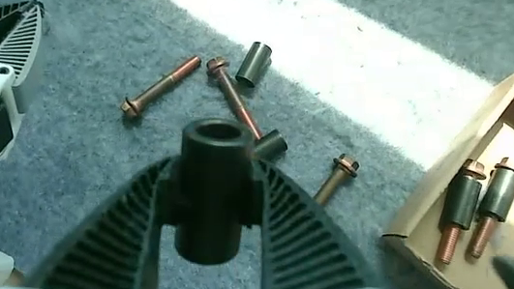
For my lab report, what is the width of the loose sleeve at pixel (253,63)?

about 0.019 meters

Length of the loose sleeve at pixel (253,63) (longest side)?

about 0.037 meters

depth from camera for the loose sleeve at pixel (253,63)

about 0.346 meters

Need the closer of the dark sleeve at pixel (209,192) and the bare bolt at pixel (159,87) to the camera.

the dark sleeve

